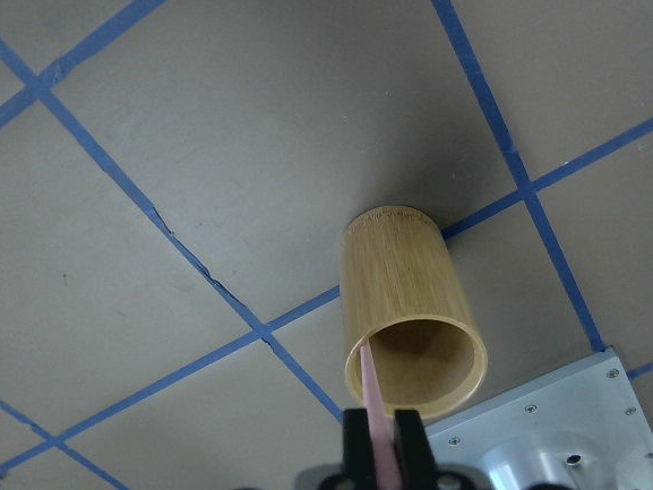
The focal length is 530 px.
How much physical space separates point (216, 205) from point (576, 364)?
1.125ft

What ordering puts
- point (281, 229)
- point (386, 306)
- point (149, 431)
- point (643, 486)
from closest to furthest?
point (386, 306)
point (281, 229)
point (149, 431)
point (643, 486)

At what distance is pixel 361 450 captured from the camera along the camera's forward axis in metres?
0.131

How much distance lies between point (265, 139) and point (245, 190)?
0.133 ft

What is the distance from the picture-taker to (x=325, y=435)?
0.508m

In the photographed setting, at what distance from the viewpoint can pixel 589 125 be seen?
1.154ft

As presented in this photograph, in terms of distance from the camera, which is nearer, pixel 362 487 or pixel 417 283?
pixel 362 487

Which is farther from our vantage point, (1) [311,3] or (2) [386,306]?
(1) [311,3]

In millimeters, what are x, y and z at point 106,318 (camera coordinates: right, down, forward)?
(-176, 59, 427)

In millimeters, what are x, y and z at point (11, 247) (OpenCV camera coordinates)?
(-230, 2, 391)

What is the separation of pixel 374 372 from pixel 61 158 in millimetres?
266

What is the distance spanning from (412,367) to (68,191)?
0.264 meters

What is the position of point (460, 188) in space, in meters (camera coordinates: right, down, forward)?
(0.095, -0.040, 0.374)

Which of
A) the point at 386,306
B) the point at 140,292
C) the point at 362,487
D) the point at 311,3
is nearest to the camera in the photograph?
the point at 362,487

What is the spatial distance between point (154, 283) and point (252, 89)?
172 millimetres

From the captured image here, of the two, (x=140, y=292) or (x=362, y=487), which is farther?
(x=140, y=292)

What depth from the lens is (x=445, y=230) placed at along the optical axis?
39.2 centimetres

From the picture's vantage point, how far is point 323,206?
37.9 cm

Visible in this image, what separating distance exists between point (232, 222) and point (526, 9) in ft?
0.776

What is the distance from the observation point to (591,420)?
19.41 inches

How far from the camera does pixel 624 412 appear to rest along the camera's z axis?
0.488 m

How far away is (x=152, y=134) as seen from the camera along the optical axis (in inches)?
13.75

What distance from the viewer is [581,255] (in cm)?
40.7
